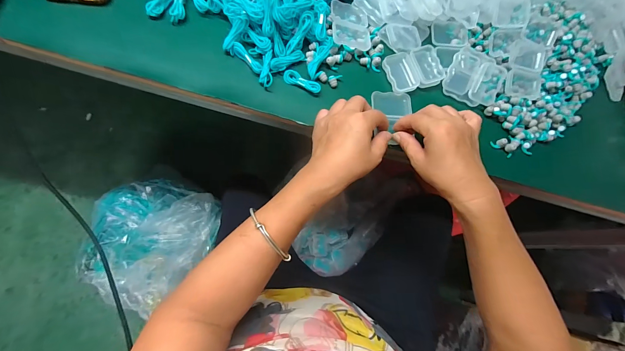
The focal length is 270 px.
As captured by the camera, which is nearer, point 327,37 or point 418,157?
point 418,157

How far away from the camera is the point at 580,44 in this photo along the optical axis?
400 millimetres

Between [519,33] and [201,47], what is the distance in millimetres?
457

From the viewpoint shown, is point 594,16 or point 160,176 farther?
point 160,176

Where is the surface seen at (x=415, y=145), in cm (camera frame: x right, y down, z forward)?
(12.2, -3.6, 31.9)

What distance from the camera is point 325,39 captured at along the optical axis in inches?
14.53

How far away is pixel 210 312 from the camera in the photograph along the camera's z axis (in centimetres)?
24.3

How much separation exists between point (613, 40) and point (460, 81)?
1.002 ft

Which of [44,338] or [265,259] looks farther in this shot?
[44,338]

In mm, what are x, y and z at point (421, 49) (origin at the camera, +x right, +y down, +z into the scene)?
(160, -186, 395)

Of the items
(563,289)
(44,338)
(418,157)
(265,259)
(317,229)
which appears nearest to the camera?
(265,259)

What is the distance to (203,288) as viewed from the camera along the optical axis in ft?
0.820

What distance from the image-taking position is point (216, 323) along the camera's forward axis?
0.253 m

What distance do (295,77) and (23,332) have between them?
50.04 inches

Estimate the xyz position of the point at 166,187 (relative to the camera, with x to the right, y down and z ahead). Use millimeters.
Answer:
(-458, 37, 843)

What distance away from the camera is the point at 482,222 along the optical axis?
27.4 cm

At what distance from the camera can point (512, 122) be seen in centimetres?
38.4

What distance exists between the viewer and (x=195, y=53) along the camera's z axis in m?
0.359

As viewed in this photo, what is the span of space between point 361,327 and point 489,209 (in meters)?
0.218

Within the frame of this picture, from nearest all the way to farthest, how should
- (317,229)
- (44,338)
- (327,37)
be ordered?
1. (327,37)
2. (317,229)
3. (44,338)

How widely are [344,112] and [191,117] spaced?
1076mm

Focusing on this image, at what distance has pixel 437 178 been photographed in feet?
0.948

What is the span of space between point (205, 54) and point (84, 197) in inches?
38.54
